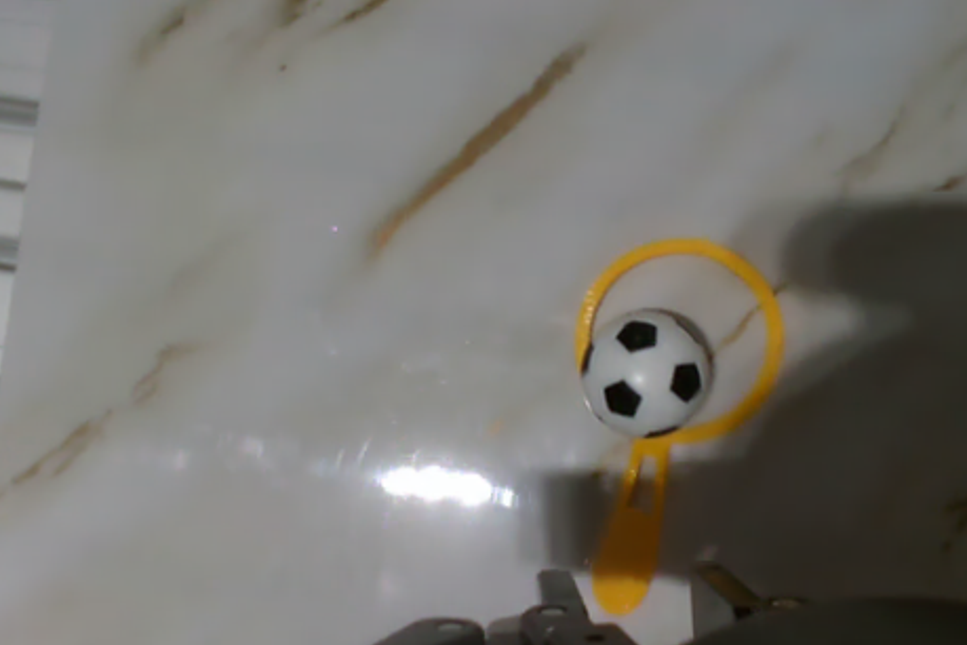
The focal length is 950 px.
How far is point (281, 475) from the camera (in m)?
0.30
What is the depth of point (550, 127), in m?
0.29
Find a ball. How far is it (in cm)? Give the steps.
Position in the image: (647, 357)
Endpoints: (582, 374), (711, 374)
Apparent size = 711 - 582 = 129 px
Real size ≈ 3.4 cm
Depth = focal length × real size / apparent size = 950 × 3.4 / 129 = 25.0 cm
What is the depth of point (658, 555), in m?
0.28
